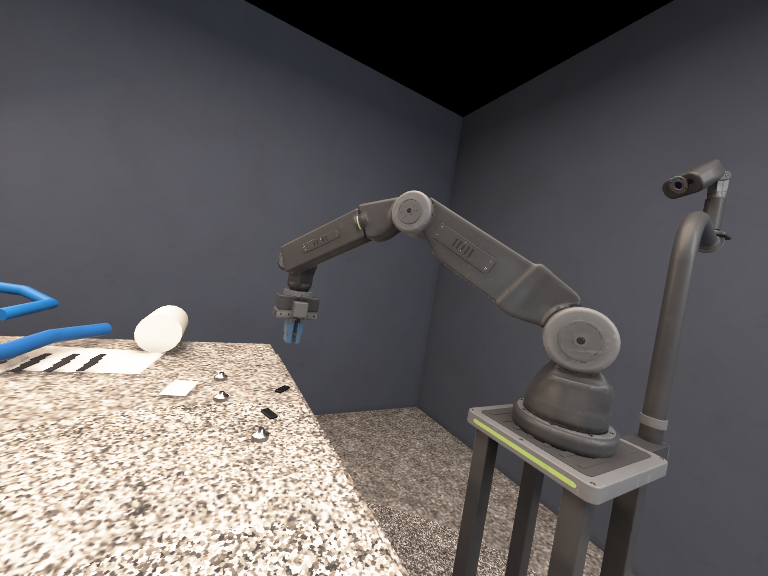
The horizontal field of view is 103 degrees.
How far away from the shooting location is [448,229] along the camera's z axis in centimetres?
50.4

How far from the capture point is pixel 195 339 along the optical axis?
1.86 m

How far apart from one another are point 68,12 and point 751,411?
336.8 centimetres

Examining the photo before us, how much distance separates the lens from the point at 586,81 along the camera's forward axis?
1.75m

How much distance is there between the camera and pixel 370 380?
97.64 inches

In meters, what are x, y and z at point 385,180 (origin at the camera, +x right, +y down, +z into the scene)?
(0.012, -0.838, 2.365)

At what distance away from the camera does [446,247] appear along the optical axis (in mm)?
505

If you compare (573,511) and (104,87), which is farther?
(104,87)

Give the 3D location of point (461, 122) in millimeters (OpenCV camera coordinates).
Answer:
(679, -1451, 2660)

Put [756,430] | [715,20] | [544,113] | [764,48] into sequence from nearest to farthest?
[756,430]
[764,48]
[715,20]
[544,113]

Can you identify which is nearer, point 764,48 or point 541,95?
point 764,48

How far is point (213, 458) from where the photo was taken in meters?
0.46

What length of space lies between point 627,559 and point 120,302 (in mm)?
2199

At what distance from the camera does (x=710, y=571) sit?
1.12m

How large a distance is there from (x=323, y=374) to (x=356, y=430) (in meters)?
0.46

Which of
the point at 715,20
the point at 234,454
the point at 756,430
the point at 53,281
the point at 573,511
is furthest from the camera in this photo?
the point at 53,281

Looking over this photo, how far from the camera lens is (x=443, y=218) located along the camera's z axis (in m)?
0.51

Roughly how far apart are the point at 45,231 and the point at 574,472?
2275mm

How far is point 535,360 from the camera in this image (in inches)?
71.18

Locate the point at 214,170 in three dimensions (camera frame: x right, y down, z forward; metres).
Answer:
(-1.016, -0.704, 1.819)

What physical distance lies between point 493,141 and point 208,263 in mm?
2188

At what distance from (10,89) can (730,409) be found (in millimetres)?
3322

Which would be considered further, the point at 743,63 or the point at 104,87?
the point at 104,87
